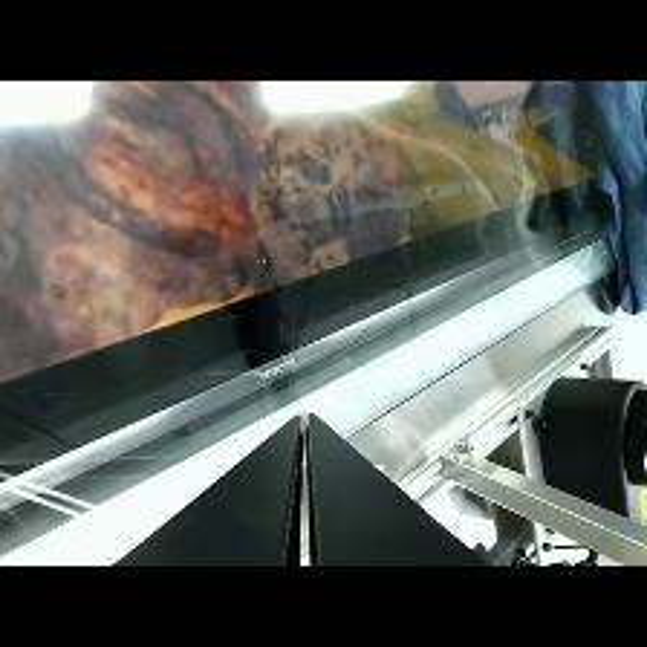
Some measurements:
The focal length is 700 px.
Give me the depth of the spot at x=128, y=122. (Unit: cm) about 36 centimetres
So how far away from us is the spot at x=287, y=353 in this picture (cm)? about 45 centimetres
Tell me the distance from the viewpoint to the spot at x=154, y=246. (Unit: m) about 0.37 metres
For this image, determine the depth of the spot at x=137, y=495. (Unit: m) about 0.35 metres
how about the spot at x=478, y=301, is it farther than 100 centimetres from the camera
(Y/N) N
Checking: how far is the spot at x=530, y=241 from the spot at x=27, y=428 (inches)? about 20 inches
